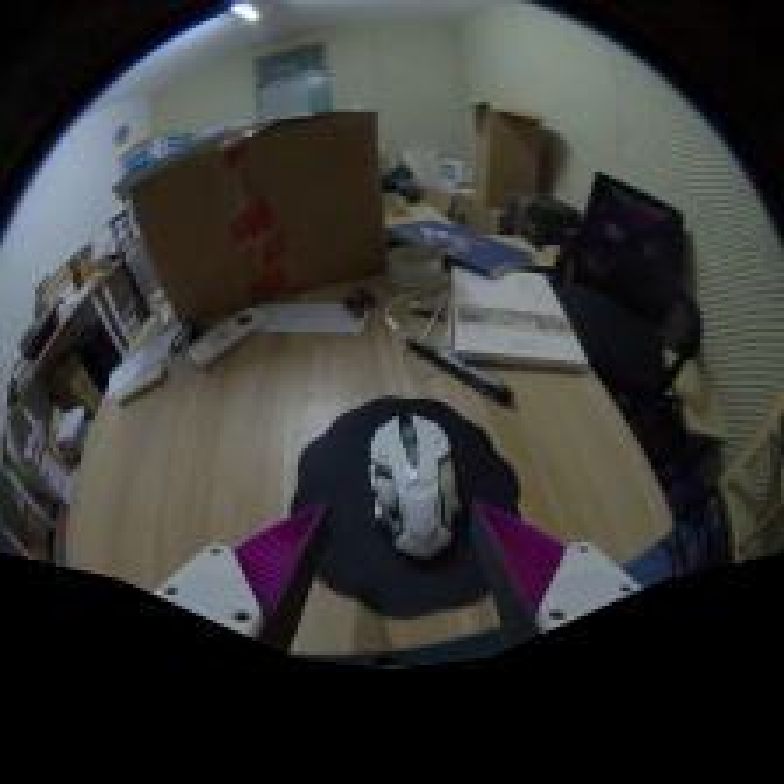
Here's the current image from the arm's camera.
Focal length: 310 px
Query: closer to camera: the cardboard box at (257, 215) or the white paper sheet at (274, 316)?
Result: The cardboard box.
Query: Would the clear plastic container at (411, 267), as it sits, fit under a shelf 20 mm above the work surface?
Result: No.
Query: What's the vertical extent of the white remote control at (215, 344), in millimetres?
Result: Approximately 18 mm.
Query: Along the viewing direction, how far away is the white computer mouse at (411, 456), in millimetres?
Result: Approximately 228 mm.
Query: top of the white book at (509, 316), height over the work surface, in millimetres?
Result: Approximately 15 mm.
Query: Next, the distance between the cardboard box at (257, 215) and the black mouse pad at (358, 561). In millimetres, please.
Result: Approximately 472 mm.
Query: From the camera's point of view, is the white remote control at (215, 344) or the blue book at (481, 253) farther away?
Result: The blue book.
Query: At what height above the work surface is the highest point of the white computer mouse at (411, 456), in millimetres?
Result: Approximately 47 mm.
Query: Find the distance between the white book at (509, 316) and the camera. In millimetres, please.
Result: Approximately 391 mm.
